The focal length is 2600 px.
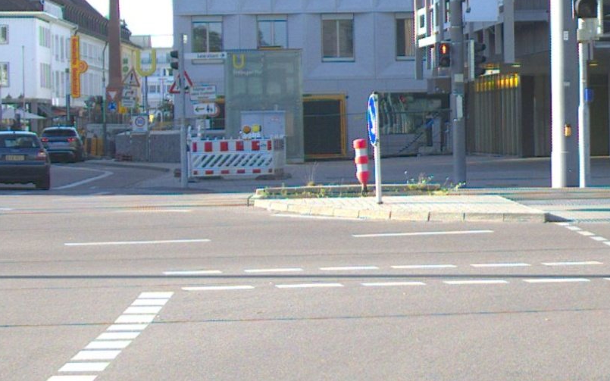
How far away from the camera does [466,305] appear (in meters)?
19.0

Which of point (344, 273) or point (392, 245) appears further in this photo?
point (392, 245)

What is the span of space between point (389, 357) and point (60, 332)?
2896mm

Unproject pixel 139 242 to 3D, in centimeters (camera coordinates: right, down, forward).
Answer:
(-166, 52, 2626)

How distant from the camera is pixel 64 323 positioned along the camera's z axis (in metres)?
17.9

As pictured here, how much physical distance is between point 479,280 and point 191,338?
5081mm

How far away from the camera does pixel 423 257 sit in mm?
24045

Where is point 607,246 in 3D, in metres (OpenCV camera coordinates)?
(2.92, 0.54, 24.98)

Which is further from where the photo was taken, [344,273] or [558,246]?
[558,246]

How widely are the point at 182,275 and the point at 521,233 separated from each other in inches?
221

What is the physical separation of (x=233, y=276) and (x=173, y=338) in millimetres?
5635

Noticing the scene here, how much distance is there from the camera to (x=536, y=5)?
6667 centimetres

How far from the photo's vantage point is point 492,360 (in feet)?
48.8

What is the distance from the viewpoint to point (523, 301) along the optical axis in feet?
63.1

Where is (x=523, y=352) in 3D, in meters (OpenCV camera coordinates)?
(1.29, 0.95, 15.28)

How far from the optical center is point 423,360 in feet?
48.8

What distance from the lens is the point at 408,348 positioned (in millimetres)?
15539

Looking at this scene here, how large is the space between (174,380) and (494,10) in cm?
5307

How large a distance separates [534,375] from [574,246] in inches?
430

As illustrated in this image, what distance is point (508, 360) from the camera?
1486 centimetres
